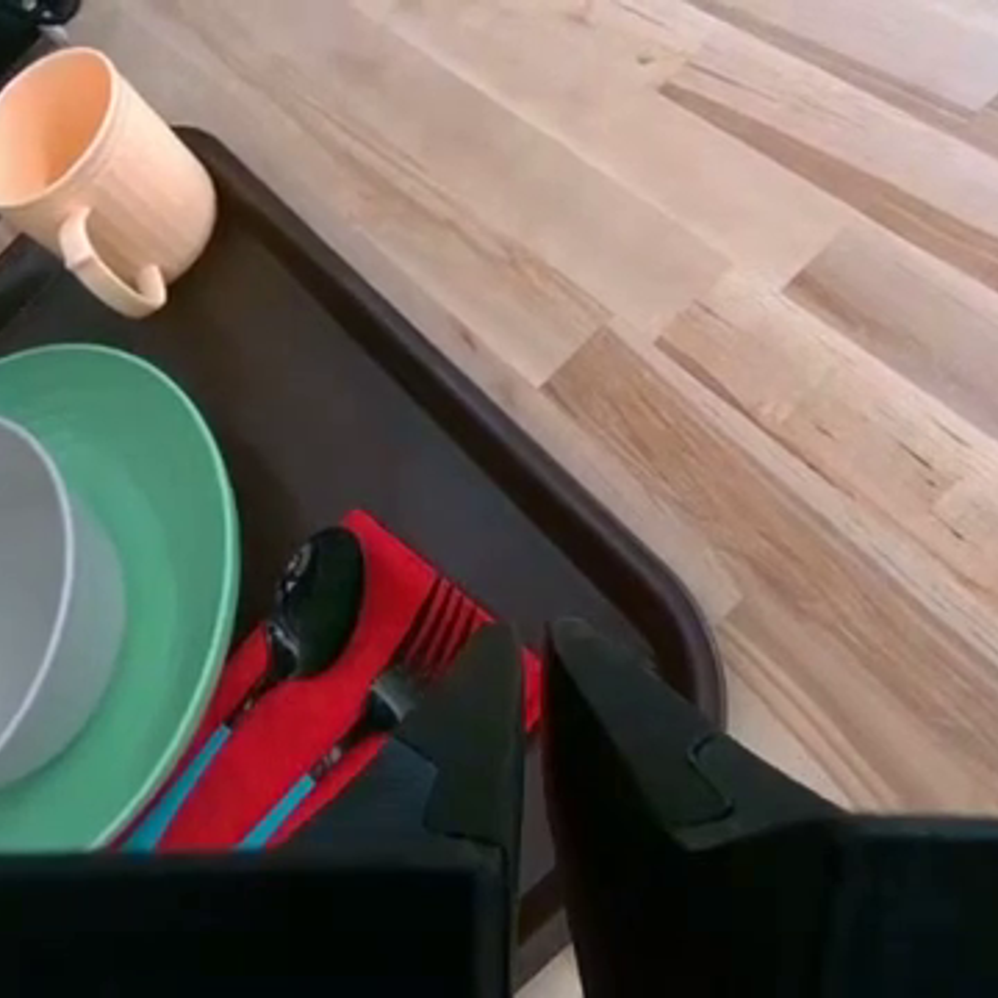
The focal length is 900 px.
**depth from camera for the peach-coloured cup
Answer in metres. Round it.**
approx. 0.38 meters

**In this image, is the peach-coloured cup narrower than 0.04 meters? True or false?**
false

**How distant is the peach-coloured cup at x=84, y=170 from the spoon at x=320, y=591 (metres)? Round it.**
approx. 0.21 meters

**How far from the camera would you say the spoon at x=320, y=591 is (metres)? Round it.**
approx. 0.34 meters

